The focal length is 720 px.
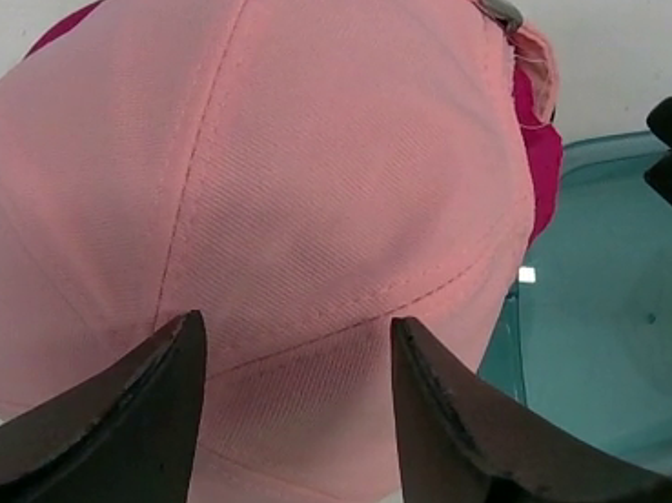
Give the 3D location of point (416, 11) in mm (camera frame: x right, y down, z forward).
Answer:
(21, -62, 186)

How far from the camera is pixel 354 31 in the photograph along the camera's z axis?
0.174 meters

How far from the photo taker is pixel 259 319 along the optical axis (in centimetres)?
16.3

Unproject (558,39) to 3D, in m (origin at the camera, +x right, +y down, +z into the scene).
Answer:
(0.151, -0.144, 0.486)

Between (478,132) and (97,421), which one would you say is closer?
(97,421)

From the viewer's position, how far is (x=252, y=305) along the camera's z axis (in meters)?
0.162

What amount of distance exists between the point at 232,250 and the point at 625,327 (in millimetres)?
415

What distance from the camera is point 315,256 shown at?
0.534ft

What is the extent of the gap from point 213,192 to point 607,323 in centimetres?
40.7

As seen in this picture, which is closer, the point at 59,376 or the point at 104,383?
the point at 104,383

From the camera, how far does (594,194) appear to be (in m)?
0.493

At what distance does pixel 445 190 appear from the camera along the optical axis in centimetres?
17.0

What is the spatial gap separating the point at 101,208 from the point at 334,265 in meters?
0.054

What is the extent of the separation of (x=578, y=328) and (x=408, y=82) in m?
0.360

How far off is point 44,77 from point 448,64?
10.2cm

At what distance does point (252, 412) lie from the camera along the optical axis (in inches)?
6.68

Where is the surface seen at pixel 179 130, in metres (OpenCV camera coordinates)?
(-0.035, -0.027, 0.160)

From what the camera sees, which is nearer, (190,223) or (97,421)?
(97,421)

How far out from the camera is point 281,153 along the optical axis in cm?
16.2

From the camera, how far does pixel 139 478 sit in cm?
9.5

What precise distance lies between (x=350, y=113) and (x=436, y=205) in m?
0.029
